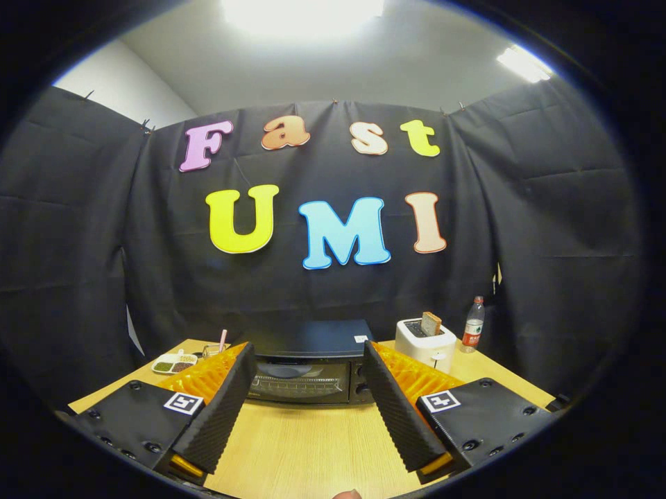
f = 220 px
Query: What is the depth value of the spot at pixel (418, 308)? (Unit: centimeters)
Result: 87.8 centimeters
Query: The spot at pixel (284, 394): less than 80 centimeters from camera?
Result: Yes
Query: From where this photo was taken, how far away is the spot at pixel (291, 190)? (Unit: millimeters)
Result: 850 millimeters
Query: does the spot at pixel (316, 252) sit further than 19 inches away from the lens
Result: Yes
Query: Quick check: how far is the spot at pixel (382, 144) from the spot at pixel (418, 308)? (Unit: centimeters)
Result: 84.9 centimeters
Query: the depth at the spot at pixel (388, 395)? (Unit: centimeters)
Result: 8.1 centimeters
